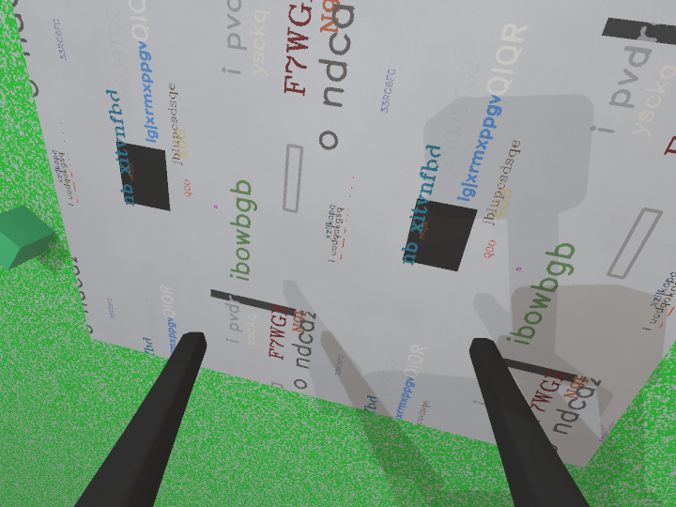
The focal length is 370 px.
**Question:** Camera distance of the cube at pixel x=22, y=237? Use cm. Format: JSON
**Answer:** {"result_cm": 18.8}

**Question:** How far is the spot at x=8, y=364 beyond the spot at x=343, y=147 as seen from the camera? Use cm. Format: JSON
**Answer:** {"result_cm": 11.6}

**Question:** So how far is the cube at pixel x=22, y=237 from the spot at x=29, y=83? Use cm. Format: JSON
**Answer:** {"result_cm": 7.5}

